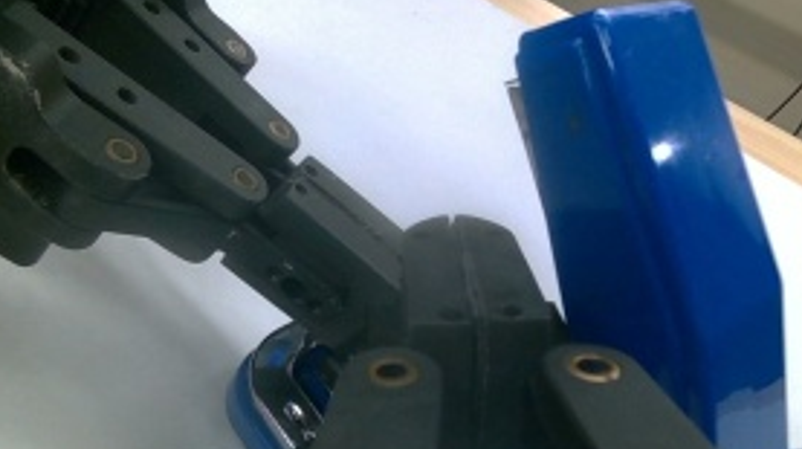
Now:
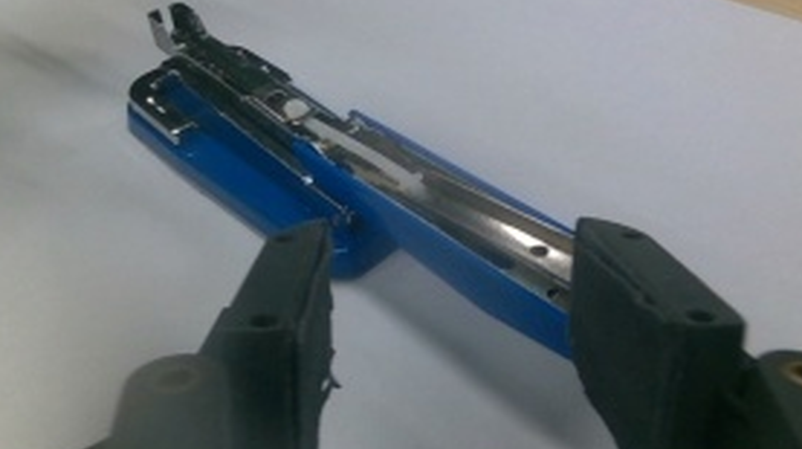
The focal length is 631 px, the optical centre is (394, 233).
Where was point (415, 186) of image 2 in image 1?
out of view
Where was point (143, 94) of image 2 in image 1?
[268, 381]
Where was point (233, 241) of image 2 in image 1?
out of view
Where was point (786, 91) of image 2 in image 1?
out of view
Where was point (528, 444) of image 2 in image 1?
out of view
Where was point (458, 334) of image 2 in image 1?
out of view
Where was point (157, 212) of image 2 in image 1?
out of view
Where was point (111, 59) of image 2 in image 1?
hidden
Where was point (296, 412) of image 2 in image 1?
on the gripper
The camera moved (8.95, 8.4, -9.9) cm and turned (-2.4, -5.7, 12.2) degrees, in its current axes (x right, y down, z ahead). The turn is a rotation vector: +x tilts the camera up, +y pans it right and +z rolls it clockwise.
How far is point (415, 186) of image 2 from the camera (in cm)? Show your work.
In image 1: out of view, so can't triangulate
Depth by eye ≈ 17.0 cm
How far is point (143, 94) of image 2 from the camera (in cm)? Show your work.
In image 1: (268, 381)
Lens distortion: small
Corrected for the turn = (268, 381) rotated by (2.4, 5.7, -12.2) degrees = (363, 368)
Shift in y = 368 - 94 = 274 px
Pixels from centre = 368 - 233 = 135 px
Depth = (focal length · move down - pixels from centre · move ahead) / shift = (631 · 8.4 - 135 · (-9.9)) / 274 = (5300.4 - (-1336.5)) / 274 = 6636.9 / 274 = 24.2 cm
